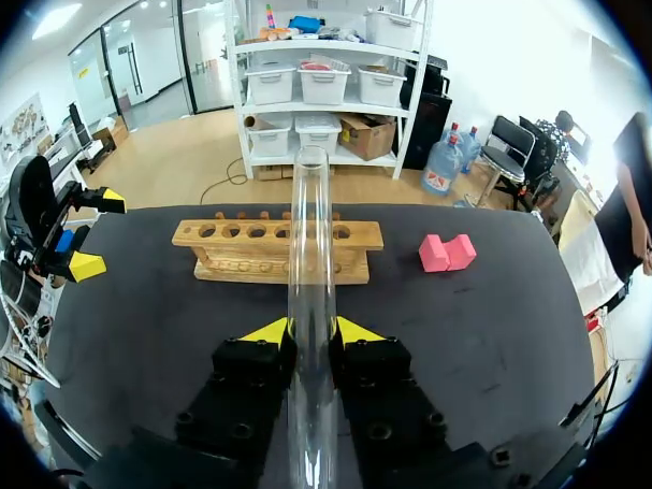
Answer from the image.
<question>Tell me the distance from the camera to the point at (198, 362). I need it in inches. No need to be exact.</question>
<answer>~9 in</answer>
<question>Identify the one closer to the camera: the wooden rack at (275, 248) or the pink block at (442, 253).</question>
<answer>The wooden rack</answer>
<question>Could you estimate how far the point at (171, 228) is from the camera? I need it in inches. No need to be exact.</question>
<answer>~13 in</answer>
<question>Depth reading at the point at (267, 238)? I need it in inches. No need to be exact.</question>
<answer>~9 in</answer>
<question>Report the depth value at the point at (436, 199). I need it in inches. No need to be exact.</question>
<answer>~63 in</answer>
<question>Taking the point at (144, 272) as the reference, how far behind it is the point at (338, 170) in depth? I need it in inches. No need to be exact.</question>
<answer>~57 in</answer>
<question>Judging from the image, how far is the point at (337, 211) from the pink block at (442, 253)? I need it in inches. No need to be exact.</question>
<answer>~7 in</answer>
